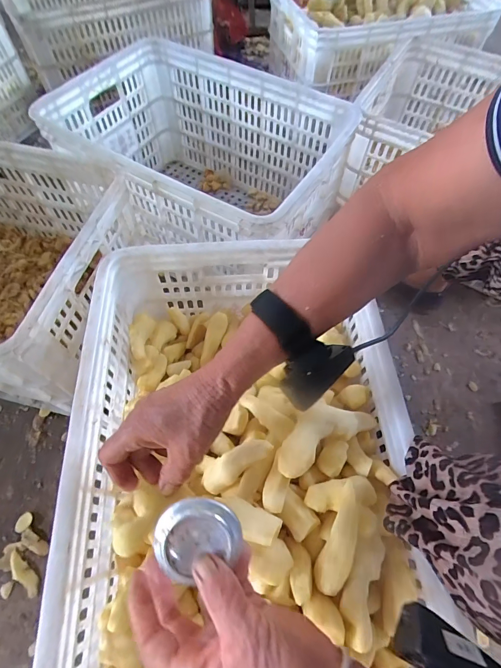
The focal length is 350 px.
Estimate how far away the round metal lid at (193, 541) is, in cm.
25.6
